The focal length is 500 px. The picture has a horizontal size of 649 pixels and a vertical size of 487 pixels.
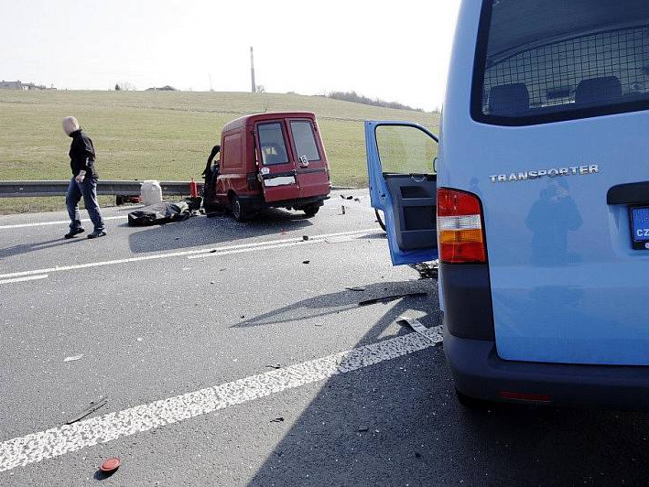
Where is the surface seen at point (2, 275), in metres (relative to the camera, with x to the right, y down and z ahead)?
(-3.76, 0.38, 5.96)

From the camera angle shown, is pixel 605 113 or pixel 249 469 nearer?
pixel 605 113

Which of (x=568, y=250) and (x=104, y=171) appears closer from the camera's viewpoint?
(x=568, y=250)

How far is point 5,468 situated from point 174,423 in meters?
0.76

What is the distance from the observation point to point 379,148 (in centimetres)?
442

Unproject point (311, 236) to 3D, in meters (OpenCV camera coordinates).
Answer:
(-0.20, -0.11, 7.77)

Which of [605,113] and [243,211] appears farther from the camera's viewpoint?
[243,211]

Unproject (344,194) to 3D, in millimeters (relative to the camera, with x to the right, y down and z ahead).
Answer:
(520, -1260, 12945)

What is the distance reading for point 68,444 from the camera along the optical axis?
100 inches

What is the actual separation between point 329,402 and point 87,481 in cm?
124

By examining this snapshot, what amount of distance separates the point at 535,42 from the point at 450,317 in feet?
3.67

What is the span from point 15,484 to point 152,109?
50120 millimetres

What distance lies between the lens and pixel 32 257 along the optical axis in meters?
6.83

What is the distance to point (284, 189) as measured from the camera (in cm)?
895

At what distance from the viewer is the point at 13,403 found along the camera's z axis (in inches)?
118

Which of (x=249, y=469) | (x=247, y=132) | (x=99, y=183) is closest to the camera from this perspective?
(x=249, y=469)

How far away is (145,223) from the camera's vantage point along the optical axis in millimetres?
9103

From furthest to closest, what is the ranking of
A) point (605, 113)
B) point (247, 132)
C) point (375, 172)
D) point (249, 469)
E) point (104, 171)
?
1. point (104, 171)
2. point (247, 132)
3. point (375, 172)
4. point (249, 469)
5. point (605, 113)

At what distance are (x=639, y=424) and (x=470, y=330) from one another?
45.2 inches

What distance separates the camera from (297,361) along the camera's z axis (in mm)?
3418

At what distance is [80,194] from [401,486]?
25.7 feet

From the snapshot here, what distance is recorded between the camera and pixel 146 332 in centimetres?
406

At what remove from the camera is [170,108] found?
5150 cm
